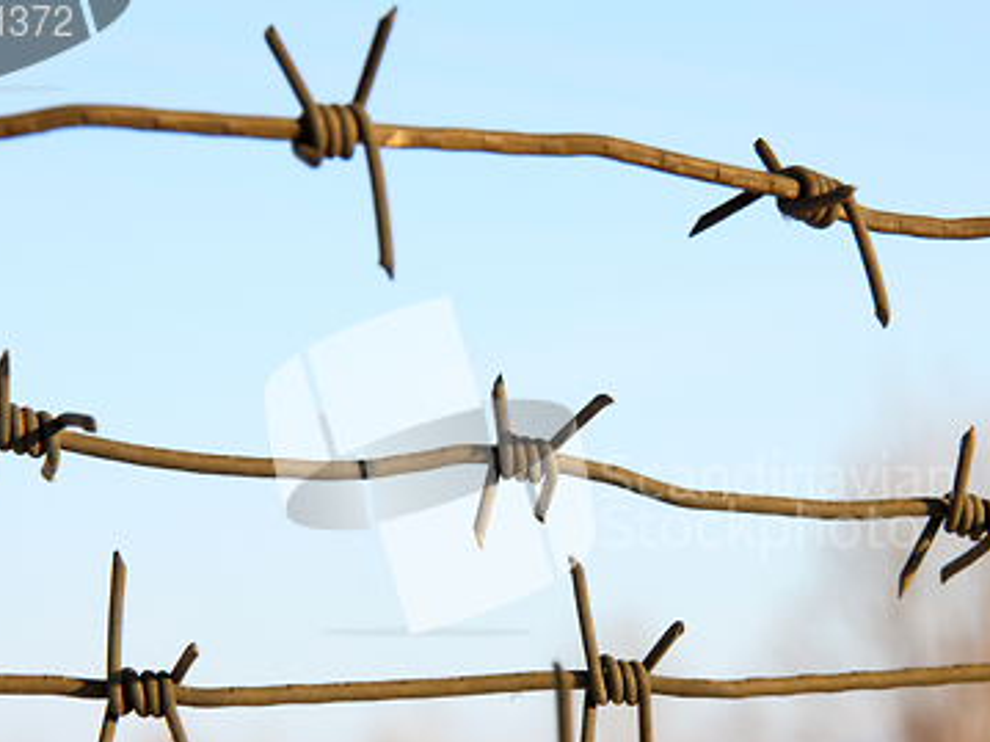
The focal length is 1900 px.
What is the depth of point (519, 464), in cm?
31.7
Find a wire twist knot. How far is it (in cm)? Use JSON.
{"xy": [343, 128], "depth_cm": 27.6}
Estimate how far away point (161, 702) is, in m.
0.306
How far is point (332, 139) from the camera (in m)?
0.276
